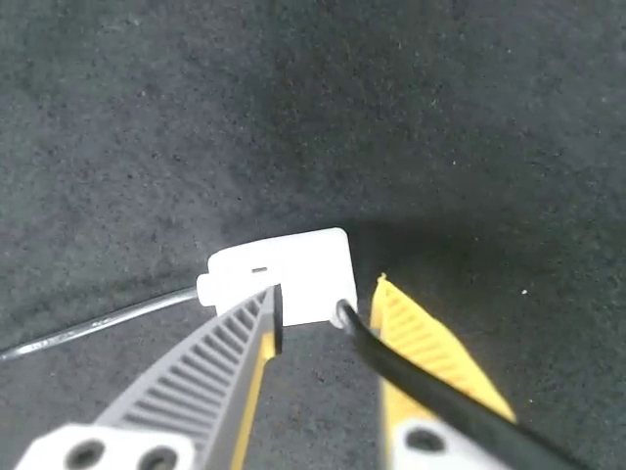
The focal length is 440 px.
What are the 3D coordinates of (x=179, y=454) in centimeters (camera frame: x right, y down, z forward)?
(-2.0, 3.6, 7.1)

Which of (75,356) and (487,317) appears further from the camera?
(75,356)

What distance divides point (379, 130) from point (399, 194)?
0.96 inches

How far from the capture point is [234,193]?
0.562ft

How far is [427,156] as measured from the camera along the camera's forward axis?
0.528 ft

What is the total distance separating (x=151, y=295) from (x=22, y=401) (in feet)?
0.259

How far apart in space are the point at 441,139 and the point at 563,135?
4.1 centimetres

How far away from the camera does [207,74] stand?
0.167 meters

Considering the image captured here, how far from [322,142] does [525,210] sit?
0.077 metres

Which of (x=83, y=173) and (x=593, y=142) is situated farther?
(x=83, y=173)

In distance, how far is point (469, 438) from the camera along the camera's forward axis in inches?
2.93

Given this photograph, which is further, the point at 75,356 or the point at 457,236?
the point at 75,356

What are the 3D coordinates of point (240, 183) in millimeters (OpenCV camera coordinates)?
(-24, -18, 171)

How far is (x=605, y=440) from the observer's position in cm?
16.5

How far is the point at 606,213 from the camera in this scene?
156 mm

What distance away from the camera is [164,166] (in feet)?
0.569

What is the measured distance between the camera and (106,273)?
0.182 m
